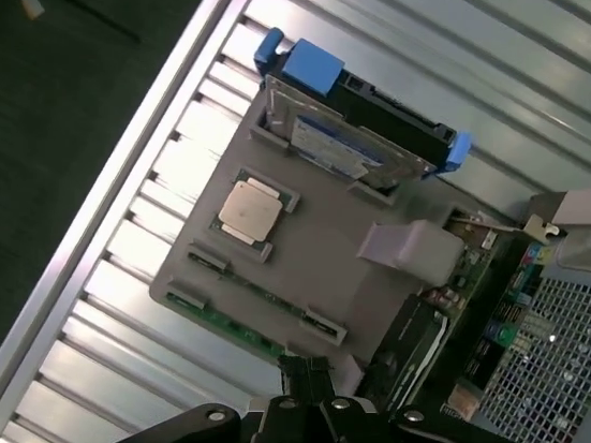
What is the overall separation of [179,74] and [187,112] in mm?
35

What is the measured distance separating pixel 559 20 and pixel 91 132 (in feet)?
3.80

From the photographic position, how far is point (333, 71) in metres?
0.21

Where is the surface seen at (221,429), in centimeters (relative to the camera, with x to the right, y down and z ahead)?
(-1.7, 4.8, 9.8)

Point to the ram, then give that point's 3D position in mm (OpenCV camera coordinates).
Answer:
(233, 325), at (-51, 85, 346)

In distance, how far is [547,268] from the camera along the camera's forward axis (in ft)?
1.06

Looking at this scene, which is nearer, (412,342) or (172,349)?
(412,342)

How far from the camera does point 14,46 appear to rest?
1.20 metres

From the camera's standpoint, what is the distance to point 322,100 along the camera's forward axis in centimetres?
21.5

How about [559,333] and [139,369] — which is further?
[139,369]

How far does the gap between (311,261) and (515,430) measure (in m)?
0.18

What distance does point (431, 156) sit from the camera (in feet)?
0.71

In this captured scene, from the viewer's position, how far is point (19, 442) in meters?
0.36

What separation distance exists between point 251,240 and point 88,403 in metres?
0.20

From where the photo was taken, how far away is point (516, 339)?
12.41 inches

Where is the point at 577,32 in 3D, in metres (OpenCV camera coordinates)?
(0.258, -0.173, 0.386)

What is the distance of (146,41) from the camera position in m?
1.21

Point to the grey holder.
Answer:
[319, 247]

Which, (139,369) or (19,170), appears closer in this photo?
(139,369)
